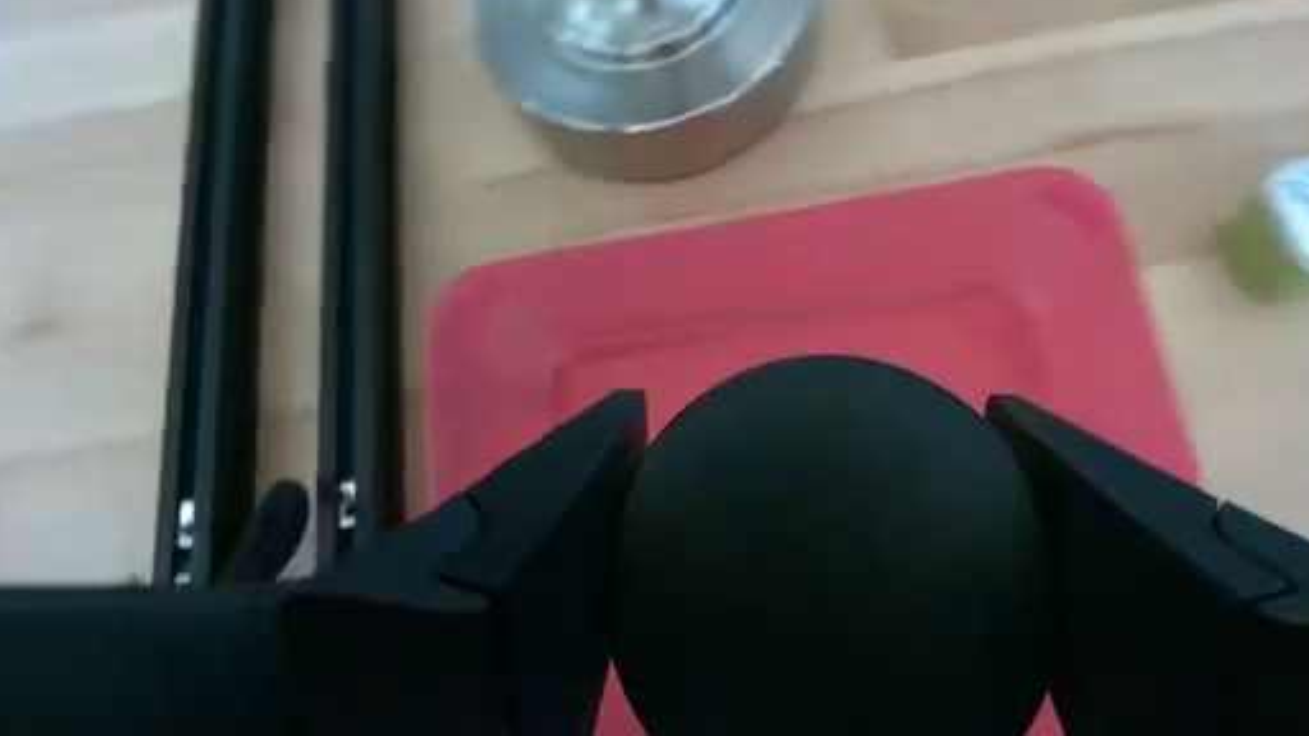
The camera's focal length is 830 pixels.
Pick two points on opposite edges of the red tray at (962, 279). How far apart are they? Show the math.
Real span ≈ 18.7 cm
Opposite edges: (430, 343), (1148, 323)
Span in the image = √((1148 − 430)² + (343 − 323)²) = 718 px
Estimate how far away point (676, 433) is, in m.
0.09
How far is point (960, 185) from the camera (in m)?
0.22
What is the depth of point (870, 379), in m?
0.09
